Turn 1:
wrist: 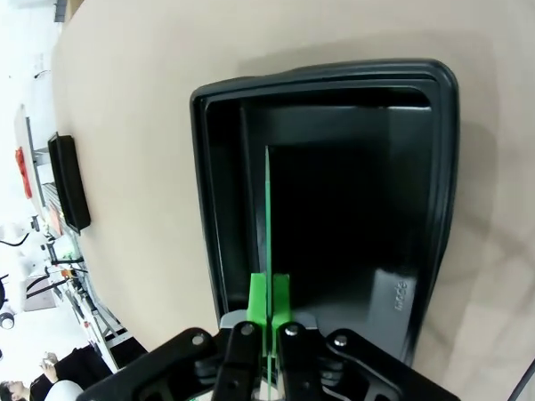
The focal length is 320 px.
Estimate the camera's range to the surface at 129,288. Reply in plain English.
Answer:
From the viewpoint of this photo, the surface at 129,288 is 46.1 centimetres away.
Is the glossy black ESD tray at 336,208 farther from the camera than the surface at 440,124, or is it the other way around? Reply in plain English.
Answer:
Of the glossy black ESD tray at 336,208 and the surface at 440,124, the one with the larger depth is the glossy black ESD tray at 336,208.
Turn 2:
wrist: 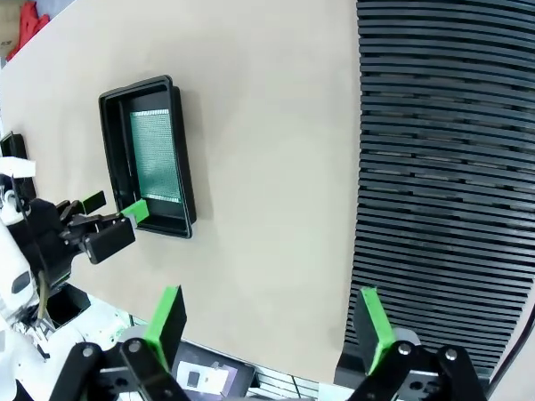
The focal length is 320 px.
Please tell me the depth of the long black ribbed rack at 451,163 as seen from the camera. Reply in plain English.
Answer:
Along the camera's viewing axis, the long black ribbed rack at 451,163 is 22.2 centimetres out.
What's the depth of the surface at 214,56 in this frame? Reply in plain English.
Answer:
Along the camera's viewing axis, the surface at 214,56 is 31.3 centimetres out.
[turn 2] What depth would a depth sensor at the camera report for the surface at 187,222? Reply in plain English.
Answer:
Seen from the camera, the surface at 187,222 lies at a depth of 36.4 centimetres.
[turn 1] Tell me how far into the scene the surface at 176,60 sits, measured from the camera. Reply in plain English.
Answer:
The camera sees the surface at 176,60 at a depth of 22.4 centimetres.
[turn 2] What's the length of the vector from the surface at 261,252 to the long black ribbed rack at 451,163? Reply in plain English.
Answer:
The straight-line distance between the surface at 261,252 and the long black ribbed rack at 451,163 is 22.8 centimetres.
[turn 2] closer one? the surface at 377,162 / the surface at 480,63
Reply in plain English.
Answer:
When the surface at 377,162 and the surface at 480,63 are compared by distance to the camera, the closer is the surface at 480,63.
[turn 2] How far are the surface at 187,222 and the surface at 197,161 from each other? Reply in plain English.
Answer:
The segment joining the surface at 187,222 and the surface at 197,161 has a length of 7.3 centimetres.
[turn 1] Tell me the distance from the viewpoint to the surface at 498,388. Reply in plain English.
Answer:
The estimated depth of the surface at 498,388 from the camera is 11.4 centimetres.
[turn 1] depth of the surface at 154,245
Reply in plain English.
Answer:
By my estimate, the surface at 154,245 is 33.6 centimetres from the camera.
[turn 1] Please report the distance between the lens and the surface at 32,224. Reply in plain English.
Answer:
The photo places the surface at 32,224 at a depth of 195.0 centimetres.
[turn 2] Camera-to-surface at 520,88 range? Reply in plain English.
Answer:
The estimated depth of the surface at 520,88 from the camera is 17.8 centimetres.
